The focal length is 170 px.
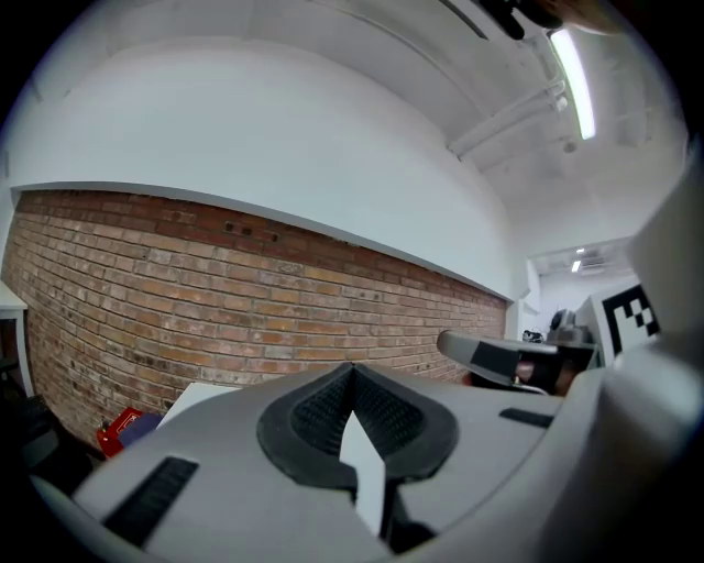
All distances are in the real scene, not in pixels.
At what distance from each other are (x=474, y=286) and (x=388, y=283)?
3.245ft

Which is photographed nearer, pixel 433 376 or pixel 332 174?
pixel 332 174

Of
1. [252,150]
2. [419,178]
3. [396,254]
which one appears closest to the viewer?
[252,150]

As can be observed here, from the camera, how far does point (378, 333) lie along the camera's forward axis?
853 mm

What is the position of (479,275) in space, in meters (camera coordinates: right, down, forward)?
(1.091, -0.051, 1.230)

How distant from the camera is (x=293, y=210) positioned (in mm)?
566

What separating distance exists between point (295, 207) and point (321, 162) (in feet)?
0.90

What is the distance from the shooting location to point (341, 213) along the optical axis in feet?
2.17

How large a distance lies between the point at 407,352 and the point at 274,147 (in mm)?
1252

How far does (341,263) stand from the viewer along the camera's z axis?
793 mm

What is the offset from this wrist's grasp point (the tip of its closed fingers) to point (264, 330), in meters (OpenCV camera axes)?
(-0.356, 0.142, 0.492)

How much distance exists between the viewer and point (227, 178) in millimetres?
457

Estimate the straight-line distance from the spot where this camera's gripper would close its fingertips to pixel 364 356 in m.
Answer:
0.77

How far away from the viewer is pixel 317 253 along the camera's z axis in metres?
0.74

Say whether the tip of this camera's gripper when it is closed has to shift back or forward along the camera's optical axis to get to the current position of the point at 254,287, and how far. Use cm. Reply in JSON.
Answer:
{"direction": "forward", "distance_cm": 49.4}

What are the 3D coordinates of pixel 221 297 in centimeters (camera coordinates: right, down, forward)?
(-50.0, 6.2, 54.0)

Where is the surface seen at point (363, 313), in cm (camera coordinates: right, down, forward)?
(5.7, 16.4, 82.3)

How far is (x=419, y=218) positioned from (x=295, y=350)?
0.95 m

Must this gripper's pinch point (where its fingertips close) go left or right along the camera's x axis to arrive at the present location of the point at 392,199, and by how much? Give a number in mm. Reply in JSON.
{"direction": "right", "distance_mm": 202}

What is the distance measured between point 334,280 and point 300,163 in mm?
540

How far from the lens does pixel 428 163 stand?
1.07m

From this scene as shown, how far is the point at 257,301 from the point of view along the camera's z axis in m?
0.60

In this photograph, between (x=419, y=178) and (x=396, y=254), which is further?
(x=419, y=178)

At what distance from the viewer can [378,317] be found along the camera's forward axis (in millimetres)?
864

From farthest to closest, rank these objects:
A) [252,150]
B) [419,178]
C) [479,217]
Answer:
[479,217]
[419,178]
[252,150]

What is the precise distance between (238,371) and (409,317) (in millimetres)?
920

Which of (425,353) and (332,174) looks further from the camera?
(425,353)
